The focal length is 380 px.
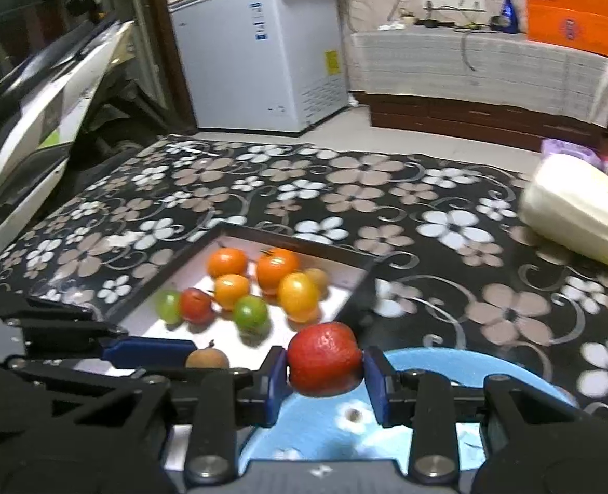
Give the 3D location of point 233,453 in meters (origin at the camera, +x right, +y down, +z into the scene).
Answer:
(-0.013, 0.036, 0.061)

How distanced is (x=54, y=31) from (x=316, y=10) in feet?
5.37

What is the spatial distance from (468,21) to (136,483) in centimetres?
216.7

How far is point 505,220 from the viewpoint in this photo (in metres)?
0.38

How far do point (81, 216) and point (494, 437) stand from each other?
2.200ft

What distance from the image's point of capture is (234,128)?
220.9 centimetres

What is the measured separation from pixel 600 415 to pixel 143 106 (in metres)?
1.57

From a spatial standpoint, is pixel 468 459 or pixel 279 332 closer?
pixel 468 459

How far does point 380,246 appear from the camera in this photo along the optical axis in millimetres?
380

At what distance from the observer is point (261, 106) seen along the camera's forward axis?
1.98 meters

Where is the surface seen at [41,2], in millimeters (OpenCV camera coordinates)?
(-1684, -1559, 1641)

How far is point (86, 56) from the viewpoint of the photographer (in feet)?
3.33

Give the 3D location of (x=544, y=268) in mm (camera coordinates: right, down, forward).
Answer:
(224, 18, 310)

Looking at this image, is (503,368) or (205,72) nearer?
(503,368)

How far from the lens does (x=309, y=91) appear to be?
1950 mm

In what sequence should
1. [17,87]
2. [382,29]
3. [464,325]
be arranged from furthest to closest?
[382,29]
[17,87]
[464,325]

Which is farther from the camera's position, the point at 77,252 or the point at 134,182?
the point at 134,182

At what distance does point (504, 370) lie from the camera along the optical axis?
204 mm

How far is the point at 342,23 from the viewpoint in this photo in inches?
80.14

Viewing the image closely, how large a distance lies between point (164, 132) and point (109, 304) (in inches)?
50.10

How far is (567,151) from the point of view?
1.28 metres

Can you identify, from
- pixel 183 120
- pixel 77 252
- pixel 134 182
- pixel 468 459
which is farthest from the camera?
pixel 183 120

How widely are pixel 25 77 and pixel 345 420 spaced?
4.219 feet
